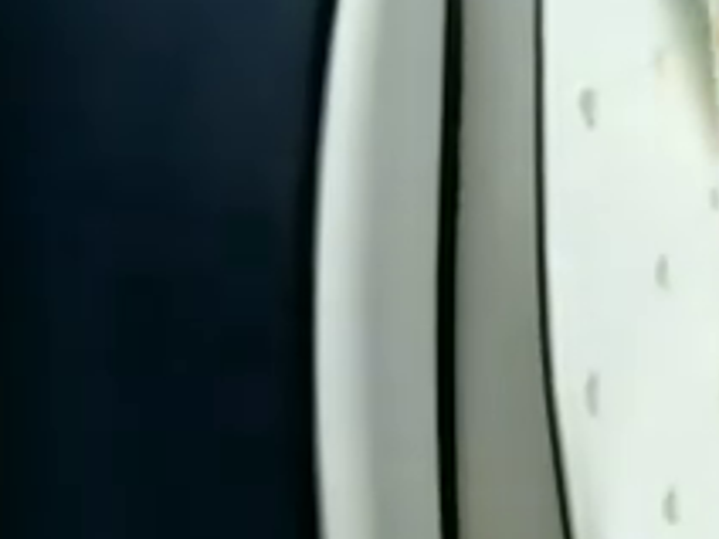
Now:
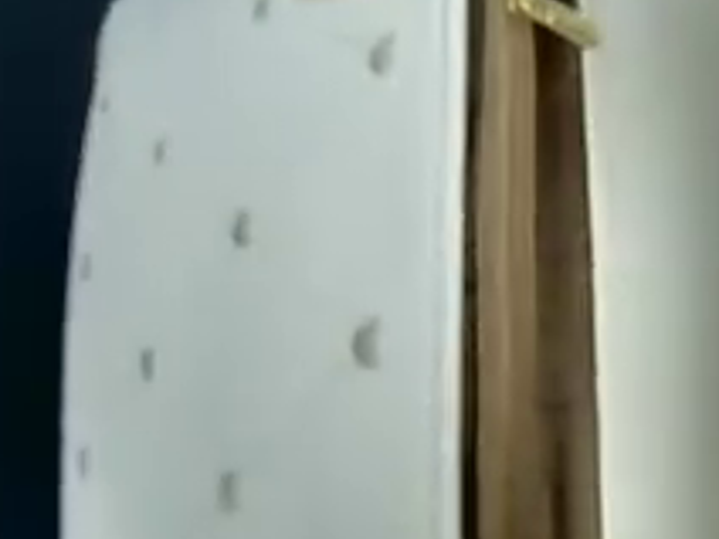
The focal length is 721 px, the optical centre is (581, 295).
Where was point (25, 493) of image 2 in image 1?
[267, 421]
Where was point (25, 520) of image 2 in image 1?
[267, 461]
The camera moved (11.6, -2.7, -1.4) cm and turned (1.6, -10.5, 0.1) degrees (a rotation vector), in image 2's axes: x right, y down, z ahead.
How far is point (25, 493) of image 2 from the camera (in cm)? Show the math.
Same point in image 1: (267, 421)
Lens distortion: too large to triangulate
Estimated depth ≈ 14.8 cm
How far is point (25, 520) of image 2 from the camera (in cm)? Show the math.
Same point in image 1: (267, 461)
Lens distortion: too large to triangulate
Estimated depth ≈ 14.7 cm
